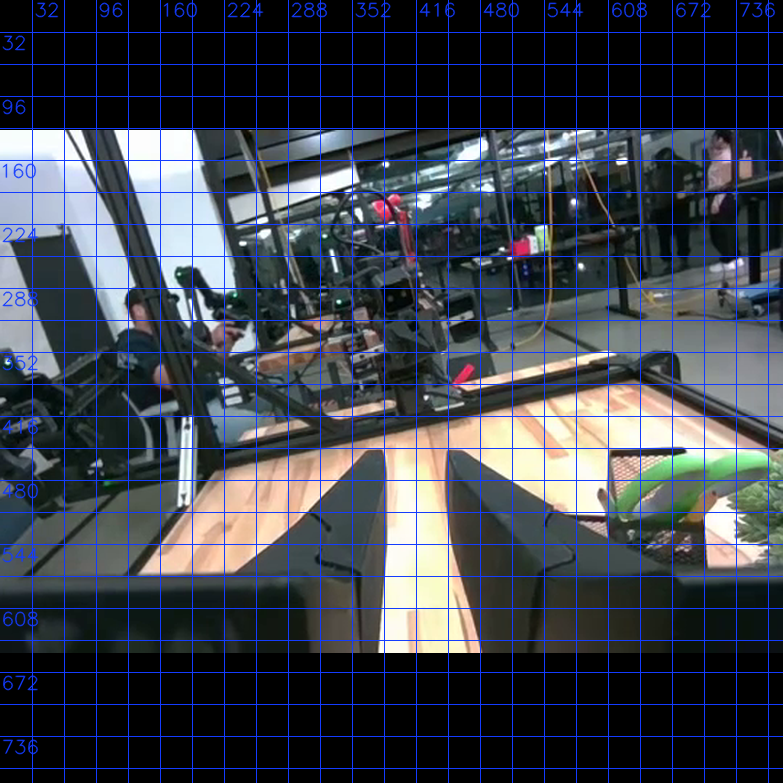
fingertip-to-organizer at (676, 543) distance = 9.9 inches
